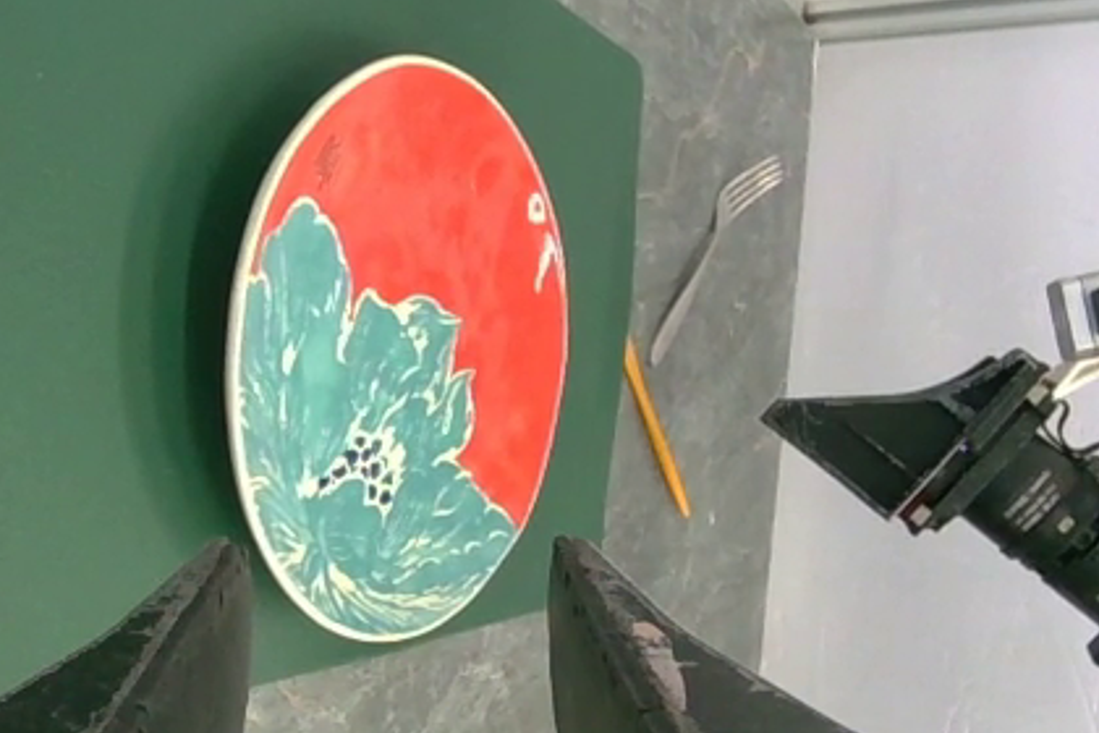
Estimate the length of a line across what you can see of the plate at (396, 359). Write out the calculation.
Real size ~ 21.2 cm
Edge pixels: (396, 58), (396, 640)
Size in the image = 640 - 58 = 582 px
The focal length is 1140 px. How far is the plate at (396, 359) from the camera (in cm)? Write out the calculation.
Distance from the camera = focal length * real size / size in the image = 1140 * 21.2 / 582 = 41.5 cm
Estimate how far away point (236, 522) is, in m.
0.392
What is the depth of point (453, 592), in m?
0.462
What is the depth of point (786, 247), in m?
0.875
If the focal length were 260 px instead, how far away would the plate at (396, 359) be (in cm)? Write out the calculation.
Distance from the camera = focal length * real size / size in the image = 260 * 21.2 / 582 = 9.5 cm
